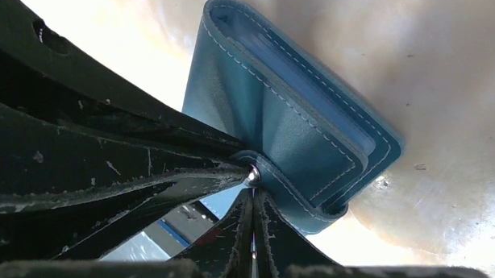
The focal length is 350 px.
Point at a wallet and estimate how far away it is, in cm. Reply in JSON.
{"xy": [265, 94], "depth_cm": 11.8}
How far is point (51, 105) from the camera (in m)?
0.08
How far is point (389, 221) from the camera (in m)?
0.13
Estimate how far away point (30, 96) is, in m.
0.07
